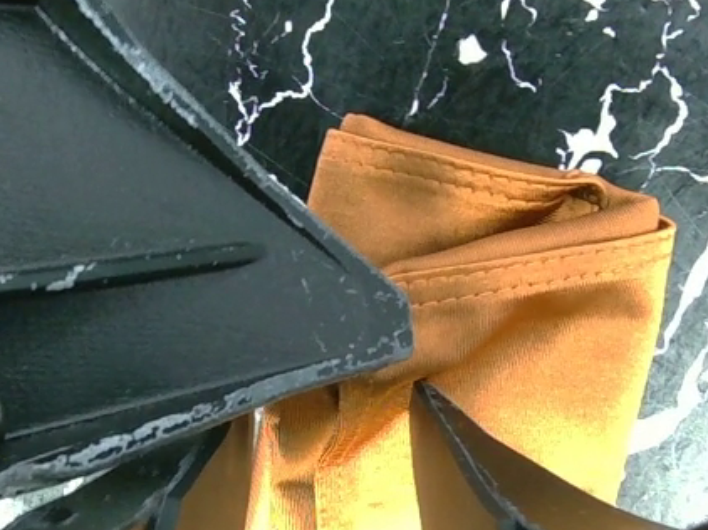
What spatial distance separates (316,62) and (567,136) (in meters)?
0.065

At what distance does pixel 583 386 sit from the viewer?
0.488 ft

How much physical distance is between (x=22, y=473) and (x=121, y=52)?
54 mm

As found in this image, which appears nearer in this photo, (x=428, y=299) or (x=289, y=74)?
(x=428, y=299)

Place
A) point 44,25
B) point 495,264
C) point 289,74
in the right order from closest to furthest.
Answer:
1. point 44,25
2. point 495,264
3. point 289,74

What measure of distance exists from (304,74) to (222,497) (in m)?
0.111

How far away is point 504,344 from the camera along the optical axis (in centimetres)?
15.0

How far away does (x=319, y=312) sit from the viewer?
0.368 feet

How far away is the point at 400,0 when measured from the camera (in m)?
0.165

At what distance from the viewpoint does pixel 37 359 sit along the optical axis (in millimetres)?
84

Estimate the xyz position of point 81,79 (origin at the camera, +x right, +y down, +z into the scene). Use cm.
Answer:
(-3.7, -2.5, 9.0)

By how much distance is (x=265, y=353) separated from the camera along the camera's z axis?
105mm

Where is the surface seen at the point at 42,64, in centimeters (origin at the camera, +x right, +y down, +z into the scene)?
(-4.1, -2.6, 8.7)

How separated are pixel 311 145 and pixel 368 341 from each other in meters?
0.072

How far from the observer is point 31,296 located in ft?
0.265

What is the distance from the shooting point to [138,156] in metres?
0.094

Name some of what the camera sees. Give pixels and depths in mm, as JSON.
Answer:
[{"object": "case", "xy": [551, 307], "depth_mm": 147}]

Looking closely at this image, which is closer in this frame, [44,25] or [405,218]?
[44,25]
